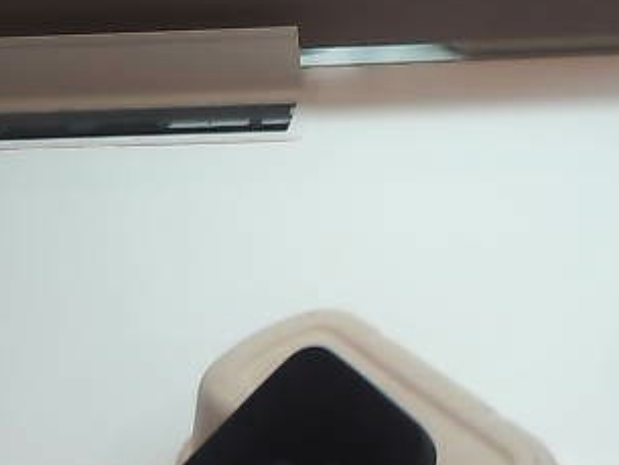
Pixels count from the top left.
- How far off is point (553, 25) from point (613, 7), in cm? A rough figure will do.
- The distance is about 5 centimeters.
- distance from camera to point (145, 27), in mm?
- 823 millimeters, roughly.
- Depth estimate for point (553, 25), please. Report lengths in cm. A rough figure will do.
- Looks like 77 centimeters.
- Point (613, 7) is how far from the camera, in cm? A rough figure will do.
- 76 centimeters from the camera.
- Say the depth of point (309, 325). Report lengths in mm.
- Around 422 millimeters.
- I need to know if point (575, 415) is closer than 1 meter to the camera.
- Yes.
